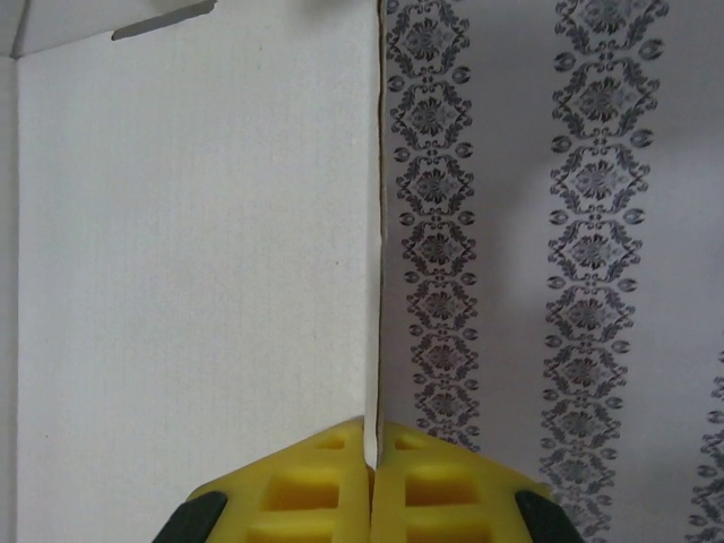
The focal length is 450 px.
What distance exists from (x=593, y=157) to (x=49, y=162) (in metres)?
0.355

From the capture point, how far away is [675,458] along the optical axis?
0.410m

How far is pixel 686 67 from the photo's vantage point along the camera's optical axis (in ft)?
1.004

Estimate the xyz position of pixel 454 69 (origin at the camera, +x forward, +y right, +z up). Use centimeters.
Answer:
(35.9, 7.5, 16.8)

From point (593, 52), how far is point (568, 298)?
0.647 feet

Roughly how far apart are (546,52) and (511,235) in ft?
0.479

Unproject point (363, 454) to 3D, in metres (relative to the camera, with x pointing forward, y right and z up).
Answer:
(0.075, 0.000, -0.030)

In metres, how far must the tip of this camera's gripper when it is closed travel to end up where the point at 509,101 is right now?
0.335

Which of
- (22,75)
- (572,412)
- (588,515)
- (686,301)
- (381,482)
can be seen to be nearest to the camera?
(381,482)

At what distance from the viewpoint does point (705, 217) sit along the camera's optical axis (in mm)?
334

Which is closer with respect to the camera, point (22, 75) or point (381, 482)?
point (381, 482)

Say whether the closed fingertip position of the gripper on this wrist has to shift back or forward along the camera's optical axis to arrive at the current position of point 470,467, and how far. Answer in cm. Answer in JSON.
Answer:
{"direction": "back", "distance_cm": 2.3}

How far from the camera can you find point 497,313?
42.4cm

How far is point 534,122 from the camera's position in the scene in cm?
35.3

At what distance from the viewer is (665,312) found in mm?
369

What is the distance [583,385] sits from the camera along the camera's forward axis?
0.418m

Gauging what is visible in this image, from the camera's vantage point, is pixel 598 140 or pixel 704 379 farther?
pixel 704 379

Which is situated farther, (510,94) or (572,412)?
(572,412)

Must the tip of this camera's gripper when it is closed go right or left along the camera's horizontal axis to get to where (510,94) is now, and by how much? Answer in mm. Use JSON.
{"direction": "right", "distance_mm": 117}

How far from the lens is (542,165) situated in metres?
0.362

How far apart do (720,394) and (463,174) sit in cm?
28.8

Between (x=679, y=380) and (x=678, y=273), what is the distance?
10.1cm

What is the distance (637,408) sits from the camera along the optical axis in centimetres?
40.7

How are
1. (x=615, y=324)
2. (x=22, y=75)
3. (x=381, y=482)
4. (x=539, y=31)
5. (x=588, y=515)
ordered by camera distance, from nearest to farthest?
(x=381, y=482)
(x=22, y=75)
(x=539, y=31)
(x=615, y=324)
(x=588, y=515)

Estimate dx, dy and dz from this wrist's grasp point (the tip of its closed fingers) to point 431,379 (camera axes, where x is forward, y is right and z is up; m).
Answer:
(0.384, 0.074, -0.075)

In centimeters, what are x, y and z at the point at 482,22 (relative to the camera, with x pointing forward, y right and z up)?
(34.0, 9.3, 19.6)

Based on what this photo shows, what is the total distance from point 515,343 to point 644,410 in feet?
0.420
